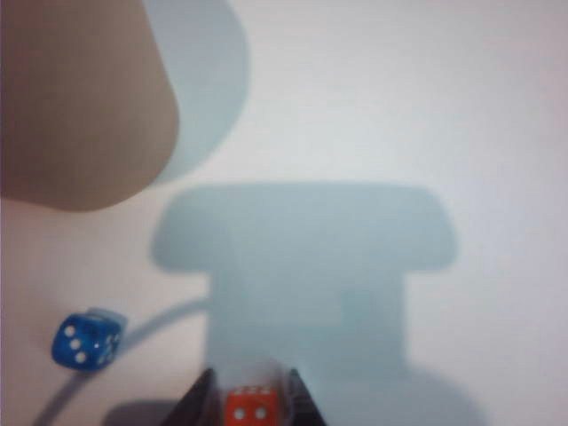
3D distance between pixel 390,55 and pixel 6,285 (millimetres) = 131
pixel 359,334 depth value (millimetres) = 111
pixel 43,233 distance from lens (millimetres) = 116
camera range to pixel 357,252 (millimetres) = 115
distance camera to pixel 390,55 (millimetres) = 127
pixel 467,222 ↔ pixel 359,334 distance (millimetres) = 45
